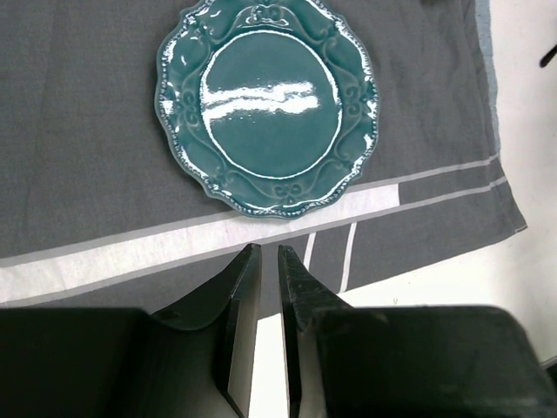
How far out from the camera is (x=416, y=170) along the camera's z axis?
14.68 inches

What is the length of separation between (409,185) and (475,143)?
105mm

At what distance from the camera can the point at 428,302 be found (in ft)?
1.301

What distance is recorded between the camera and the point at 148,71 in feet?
0.894

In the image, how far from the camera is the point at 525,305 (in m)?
0.453

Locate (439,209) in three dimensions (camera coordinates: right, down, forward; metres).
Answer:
(0.180, -0.005, 0.387)

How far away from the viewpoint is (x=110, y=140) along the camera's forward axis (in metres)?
0.265

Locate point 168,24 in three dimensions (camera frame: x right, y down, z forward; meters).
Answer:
(-0.092, -0.155, 0.276)

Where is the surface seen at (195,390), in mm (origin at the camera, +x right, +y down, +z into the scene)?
(-14, 30, 57)

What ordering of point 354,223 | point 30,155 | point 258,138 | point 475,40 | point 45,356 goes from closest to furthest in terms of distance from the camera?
point 45,356 → point 30,155 → point 258,138 → point 354,223 → point 475,40

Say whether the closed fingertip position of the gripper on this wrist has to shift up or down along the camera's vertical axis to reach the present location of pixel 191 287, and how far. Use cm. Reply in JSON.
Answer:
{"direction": "down", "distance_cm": 4.8}

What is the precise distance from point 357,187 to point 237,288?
0.277 metres

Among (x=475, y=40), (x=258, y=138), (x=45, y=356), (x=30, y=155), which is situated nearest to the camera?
(x=45, y=356)

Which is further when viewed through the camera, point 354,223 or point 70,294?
point 354,223

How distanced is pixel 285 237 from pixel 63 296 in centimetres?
18.7

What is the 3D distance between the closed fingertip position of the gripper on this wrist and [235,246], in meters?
0.165

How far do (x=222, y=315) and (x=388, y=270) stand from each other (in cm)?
32.4

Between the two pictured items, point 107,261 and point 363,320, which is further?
point 107,261

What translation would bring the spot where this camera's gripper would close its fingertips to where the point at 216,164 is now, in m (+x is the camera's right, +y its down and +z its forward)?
(-0.049, -0.058, 0.139)

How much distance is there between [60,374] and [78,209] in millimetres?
264

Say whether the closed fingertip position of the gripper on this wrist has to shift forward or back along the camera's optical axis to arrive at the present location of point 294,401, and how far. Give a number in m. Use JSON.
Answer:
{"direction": "back", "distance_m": 0.076}

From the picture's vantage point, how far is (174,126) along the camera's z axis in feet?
0.883

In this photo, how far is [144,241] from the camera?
0.278 meters

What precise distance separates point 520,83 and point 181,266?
461mm

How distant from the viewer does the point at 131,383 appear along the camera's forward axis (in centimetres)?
3.5

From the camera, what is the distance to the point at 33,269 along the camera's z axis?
0.800ft

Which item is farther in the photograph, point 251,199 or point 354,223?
point 354,223
